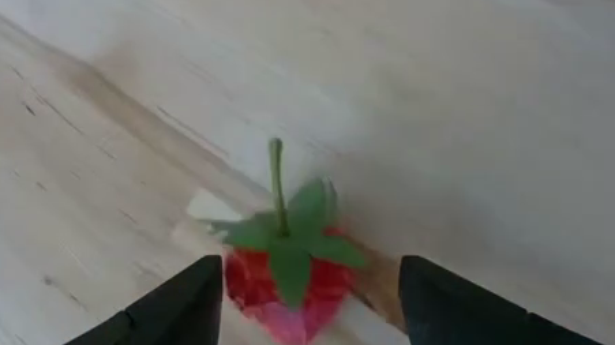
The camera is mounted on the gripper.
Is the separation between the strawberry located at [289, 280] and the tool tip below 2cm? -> Yes
